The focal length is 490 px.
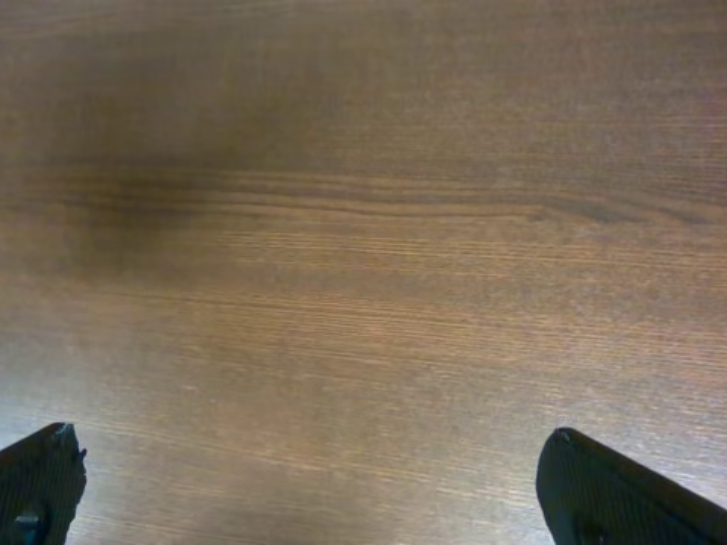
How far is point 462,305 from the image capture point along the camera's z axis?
0.341 m

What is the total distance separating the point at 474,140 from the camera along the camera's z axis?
1.201ft

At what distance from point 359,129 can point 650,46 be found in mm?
211

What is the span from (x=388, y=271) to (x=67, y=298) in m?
0.261

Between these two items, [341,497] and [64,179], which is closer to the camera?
[341,497]

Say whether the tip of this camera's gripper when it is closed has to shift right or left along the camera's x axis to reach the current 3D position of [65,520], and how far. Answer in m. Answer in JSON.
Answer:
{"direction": "left", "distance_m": 0.044}

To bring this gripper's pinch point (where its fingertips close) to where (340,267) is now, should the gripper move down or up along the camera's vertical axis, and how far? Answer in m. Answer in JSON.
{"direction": "up", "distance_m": 0.038}

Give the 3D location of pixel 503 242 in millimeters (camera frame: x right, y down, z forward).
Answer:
(94, -20, 346)

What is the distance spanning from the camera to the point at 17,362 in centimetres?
37.2

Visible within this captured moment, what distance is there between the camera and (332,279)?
1.167ft

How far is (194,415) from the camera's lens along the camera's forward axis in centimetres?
34.8

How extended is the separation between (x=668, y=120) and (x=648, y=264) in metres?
0.102

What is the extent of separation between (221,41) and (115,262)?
0.208 metres

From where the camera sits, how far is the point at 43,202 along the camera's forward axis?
15.67 inches

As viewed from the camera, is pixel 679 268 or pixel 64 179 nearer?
pixel 679 268

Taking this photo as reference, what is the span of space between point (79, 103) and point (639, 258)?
461 millimetres

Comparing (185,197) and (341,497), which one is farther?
(185,197)

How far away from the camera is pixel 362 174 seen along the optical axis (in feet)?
1.215

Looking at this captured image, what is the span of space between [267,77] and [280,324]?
203 mm

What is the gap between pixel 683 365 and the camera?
0.319m

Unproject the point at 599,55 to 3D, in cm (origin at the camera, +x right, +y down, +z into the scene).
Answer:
(16.7, -15.6, 36.9)

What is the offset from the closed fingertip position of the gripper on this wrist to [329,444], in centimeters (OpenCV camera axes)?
(-1.3, 8.2, 24.0)

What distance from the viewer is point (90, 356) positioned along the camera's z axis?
1.201 ft

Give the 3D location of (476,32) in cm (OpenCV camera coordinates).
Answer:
(8.5, -18.3, 38.4)

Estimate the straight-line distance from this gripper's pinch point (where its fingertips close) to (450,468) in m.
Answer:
0.254
